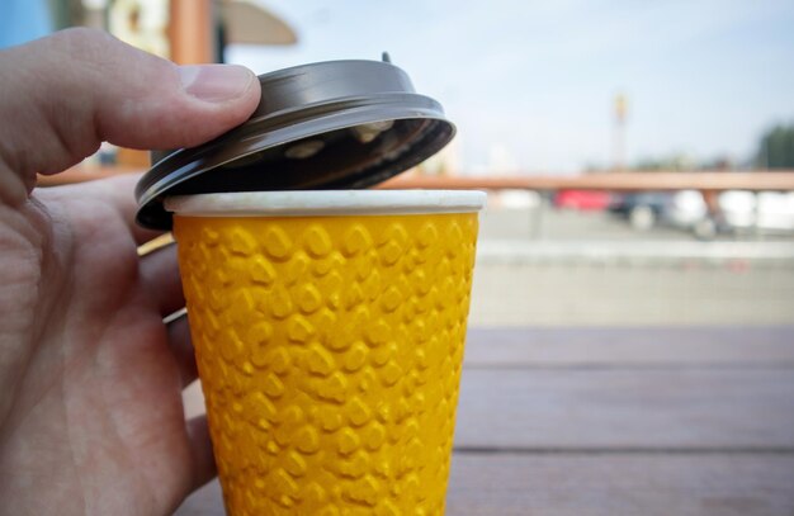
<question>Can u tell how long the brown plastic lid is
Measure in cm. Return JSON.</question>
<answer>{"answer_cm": 8.2}</answer>
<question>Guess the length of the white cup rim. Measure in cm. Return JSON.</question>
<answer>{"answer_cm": 7.8}</answer>
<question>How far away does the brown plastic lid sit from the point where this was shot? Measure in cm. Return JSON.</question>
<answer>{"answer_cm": 22.4}</answer>
